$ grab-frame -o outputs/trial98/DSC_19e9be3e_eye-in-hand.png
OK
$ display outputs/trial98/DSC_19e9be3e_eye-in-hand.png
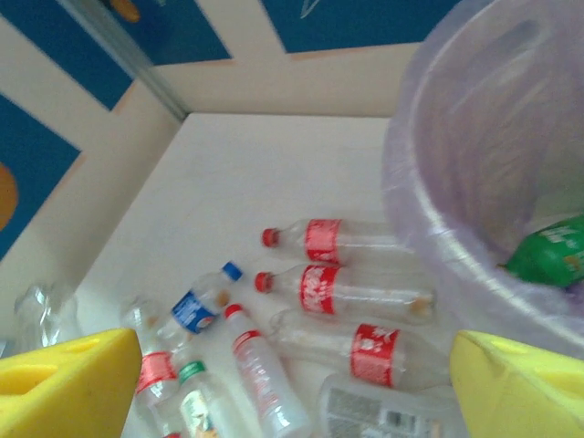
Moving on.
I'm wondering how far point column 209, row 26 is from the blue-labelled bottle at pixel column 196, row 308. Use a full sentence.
From the blue-labelled bottle at pixel column 196, row 308 to point column 209, row 26 it is 49 centimetres.
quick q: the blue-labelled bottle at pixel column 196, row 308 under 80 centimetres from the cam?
Yes.
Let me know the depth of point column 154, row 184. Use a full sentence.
As far as I can tell, point column 154, row 184 is 81 centimetres from the camera.
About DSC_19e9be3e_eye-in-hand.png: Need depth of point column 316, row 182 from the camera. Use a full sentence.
Along the camera's viewing axis, point column 316, row 182 is 61 centimetres out.
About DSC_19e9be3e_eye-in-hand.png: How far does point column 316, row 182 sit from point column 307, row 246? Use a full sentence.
A straight line from point column 307, row 246 to point column 316, row 182 would be 16 centimetres long.
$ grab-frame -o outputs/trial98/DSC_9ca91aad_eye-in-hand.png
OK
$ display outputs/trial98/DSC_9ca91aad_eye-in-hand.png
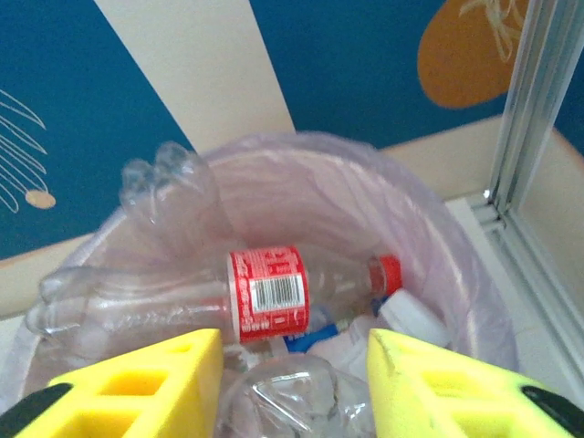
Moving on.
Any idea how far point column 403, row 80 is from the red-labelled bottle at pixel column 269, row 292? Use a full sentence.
As the crow flies, point column 403, row 80 to the red-labelled bottle at pixel column 269, row 292 is 29 centimetres.
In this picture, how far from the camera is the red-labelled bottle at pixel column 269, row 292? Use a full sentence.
The camera sees the red-labelled bottle at pixel column 269, row 292 at a depth of 22 centimetres.
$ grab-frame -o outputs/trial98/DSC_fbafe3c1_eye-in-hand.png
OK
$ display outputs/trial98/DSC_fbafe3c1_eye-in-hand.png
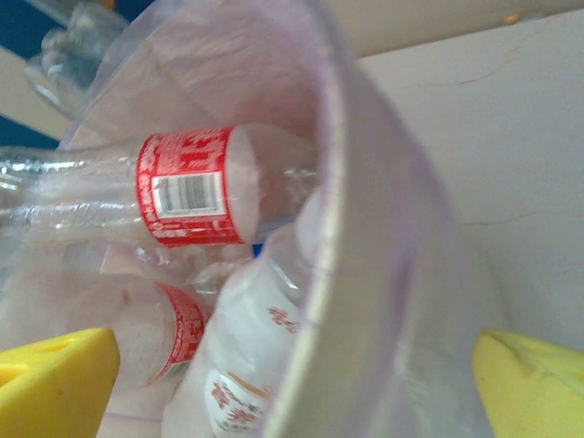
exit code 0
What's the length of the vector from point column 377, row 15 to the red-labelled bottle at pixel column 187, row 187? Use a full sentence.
The distance from point column 377, row 15 to the red-labelled bottle at pixel column 187, row 187 is 42 centimetres.
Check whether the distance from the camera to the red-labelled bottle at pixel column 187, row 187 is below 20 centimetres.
Yes.
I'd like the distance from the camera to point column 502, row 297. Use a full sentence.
Along the camera's viewing axis, point column 502, row 297 is 31 centimetres out.
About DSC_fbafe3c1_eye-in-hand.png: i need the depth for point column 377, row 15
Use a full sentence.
Point column 377, row 15 has a depth from the camera of 46 centimetres.
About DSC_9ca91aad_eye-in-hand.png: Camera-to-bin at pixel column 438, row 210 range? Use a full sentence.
The bin at pixel column 438, row 210 is at a depth of 20 centimetres.
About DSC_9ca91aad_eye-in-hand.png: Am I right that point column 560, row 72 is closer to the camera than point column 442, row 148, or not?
Yes.
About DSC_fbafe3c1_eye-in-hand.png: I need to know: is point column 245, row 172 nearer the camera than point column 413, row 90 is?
Yes.
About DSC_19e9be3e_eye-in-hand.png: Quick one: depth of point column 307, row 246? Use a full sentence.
The distance between the camera and point column 307, row 246 comes out to 49 centimetres.
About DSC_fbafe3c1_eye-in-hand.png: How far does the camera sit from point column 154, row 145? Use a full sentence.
The camera sees point column 154, row 145 at a depth of 17 centimetres.
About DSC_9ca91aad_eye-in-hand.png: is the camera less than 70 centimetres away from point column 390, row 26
Yes.
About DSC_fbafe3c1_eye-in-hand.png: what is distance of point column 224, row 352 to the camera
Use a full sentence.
The z-distance from the camera to point column 224, row 352 is 15 centimetres.
